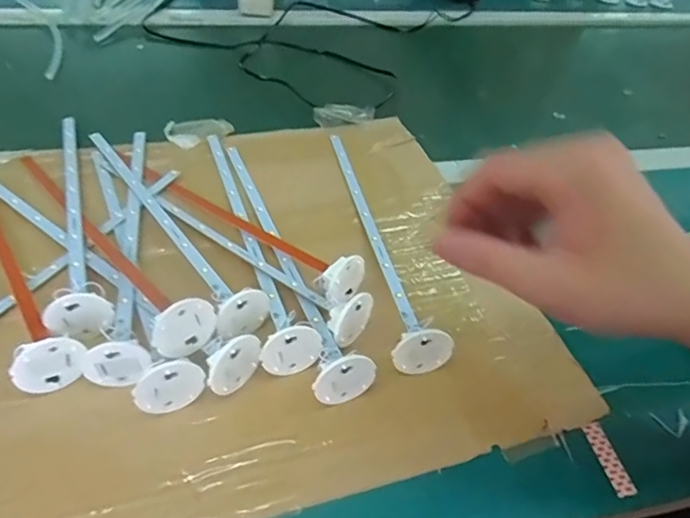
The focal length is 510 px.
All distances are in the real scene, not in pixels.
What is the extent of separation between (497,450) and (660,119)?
601 millimetres

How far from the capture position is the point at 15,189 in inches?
16.93

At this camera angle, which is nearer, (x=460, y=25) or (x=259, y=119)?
(x=259, y=119)

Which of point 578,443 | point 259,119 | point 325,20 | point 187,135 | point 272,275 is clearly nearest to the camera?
point 578,443

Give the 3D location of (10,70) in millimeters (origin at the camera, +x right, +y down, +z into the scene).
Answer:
(-400, -225, 612)

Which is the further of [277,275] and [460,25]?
[460,25]

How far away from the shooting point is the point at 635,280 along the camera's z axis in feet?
0.698

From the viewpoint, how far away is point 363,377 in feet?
1.003

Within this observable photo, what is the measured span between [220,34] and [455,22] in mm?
376

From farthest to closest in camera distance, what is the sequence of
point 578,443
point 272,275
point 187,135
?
point 187,135 → point 272,275 → point 578,443

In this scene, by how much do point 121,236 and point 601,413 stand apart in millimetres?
359

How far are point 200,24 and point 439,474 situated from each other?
72.6cm

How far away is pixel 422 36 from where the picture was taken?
80.7 centimetres

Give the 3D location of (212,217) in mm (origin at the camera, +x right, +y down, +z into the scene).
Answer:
(-108, -34, 417)

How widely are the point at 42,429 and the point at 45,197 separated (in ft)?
0.700

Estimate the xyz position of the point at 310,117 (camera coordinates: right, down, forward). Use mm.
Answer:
(-38, -156, 570)

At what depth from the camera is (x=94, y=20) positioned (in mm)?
742

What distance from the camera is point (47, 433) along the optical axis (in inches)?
11.37

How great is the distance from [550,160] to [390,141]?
12.78 inches

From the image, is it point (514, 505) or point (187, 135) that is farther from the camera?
point (187, 135)

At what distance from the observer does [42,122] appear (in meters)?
0.548

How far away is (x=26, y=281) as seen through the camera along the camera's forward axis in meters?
0.355

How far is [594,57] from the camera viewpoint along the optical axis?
0.811 metres
